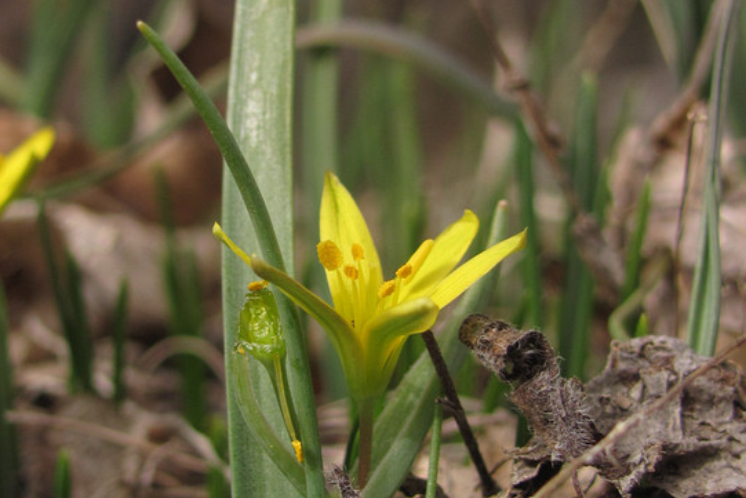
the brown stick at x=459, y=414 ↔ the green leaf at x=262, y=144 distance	3.1 cm
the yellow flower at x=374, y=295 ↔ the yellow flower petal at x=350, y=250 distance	0.6 cm
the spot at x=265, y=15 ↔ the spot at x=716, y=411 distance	5.7 cm
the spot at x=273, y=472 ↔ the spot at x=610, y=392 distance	3.4 cm
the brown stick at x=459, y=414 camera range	11.2 cm
